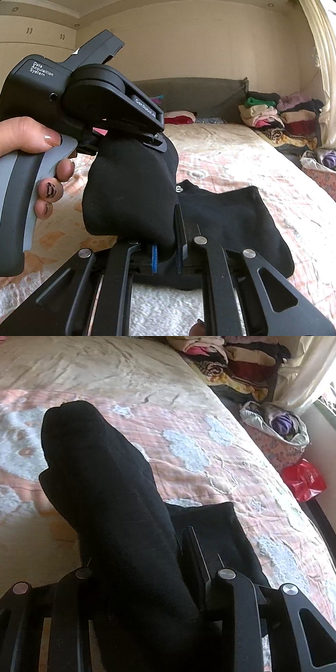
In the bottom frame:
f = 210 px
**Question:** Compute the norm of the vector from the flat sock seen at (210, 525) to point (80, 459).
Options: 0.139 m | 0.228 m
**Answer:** 0.228 m

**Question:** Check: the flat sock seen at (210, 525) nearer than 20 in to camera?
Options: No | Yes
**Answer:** Yes

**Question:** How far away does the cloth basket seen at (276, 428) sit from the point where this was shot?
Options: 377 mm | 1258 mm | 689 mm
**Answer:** 1258 mm

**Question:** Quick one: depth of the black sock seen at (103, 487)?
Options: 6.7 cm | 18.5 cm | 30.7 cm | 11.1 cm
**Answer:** 11.1 cm

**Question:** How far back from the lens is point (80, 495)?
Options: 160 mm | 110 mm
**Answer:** 110 mm

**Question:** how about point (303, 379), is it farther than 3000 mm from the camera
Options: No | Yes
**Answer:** No

